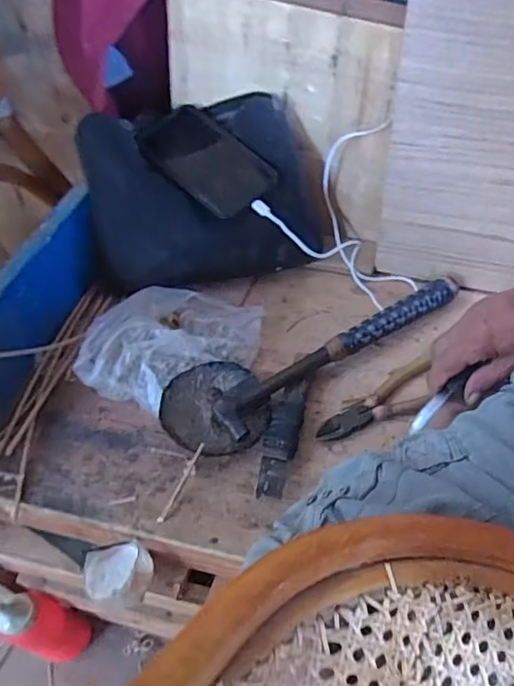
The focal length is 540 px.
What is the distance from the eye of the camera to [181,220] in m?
0.584

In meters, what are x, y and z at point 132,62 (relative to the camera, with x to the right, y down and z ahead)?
(-0.137, -0.338, 0.757)

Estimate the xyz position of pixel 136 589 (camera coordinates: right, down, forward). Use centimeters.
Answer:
(-9.2, 20.6, 44.4)

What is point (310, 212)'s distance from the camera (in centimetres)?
61.8

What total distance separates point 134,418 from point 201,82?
1.246ft

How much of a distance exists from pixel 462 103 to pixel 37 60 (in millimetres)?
576

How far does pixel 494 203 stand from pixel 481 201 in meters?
0.014

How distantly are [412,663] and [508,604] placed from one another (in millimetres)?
65

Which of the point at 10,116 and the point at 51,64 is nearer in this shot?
the point at 10,116

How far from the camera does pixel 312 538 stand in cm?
27.8

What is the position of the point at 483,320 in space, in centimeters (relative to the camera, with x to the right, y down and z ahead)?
(19.8, -1.7, 43.7)

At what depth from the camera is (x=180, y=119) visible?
0.671 metres

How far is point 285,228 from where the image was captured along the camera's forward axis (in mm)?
566

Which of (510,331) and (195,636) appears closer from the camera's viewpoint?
(195,636)

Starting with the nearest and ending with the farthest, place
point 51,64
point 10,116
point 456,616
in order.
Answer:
1. point 456,616
2. point 10,116
3. point 51,64

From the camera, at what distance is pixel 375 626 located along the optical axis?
27.0cm

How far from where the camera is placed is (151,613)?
0.532m

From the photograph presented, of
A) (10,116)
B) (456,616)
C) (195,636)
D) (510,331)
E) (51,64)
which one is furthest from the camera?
(51,64)

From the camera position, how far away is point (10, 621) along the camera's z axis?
552 millimetres

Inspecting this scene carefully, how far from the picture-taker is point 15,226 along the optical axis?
1031 mm

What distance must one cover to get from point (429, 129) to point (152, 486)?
0.436 m

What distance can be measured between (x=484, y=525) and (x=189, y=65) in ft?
1.880

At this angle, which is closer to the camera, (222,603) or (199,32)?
(222,603)
